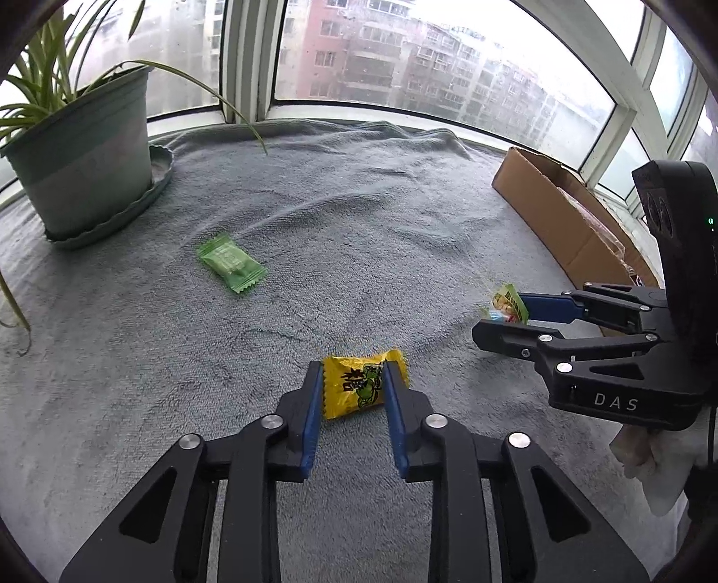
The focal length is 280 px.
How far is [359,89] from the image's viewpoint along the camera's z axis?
0.997 ft

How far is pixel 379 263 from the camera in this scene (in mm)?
179

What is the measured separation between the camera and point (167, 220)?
0.166m

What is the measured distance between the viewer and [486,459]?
0.200ft

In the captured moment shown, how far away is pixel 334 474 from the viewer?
102 millimetres

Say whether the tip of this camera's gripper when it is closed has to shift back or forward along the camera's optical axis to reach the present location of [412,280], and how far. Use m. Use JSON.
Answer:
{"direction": "forward", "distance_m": 0.045}

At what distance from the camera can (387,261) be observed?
0.181 metres

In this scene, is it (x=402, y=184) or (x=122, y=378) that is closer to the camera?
(x=122, y=378)

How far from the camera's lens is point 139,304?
0.126 meters

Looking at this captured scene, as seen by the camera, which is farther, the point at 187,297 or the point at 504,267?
the point at 504,267

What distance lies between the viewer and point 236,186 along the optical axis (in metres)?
0.200

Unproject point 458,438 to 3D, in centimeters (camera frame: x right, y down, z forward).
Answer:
(2.9, 3.9, 6.6)

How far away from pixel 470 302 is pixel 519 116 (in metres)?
0.489

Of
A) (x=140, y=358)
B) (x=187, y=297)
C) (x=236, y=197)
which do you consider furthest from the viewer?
(x=236, y=197)

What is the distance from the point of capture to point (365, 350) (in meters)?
0.141

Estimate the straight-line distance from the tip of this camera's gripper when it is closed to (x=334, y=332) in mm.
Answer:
23

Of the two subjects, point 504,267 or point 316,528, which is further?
point 504,267

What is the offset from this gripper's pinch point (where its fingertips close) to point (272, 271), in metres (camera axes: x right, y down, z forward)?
(-0.048, -0.051, 0.027)

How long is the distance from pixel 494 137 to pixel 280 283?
50.8 centimetres

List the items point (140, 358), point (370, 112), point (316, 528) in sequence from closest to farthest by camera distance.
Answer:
point (316, 528)
point (140, 358)
point (370, 112)

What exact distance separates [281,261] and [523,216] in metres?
0.274

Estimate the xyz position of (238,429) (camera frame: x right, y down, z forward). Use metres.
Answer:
(-0.051, 0.058, 0.105)

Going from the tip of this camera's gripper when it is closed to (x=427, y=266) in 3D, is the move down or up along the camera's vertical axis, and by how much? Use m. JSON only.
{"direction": "up", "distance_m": 0.057}

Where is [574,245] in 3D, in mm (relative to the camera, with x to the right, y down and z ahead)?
(224, -54, 210)

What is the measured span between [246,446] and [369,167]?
25.7 centimetres

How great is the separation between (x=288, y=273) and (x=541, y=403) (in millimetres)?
181

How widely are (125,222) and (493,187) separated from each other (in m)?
0.392
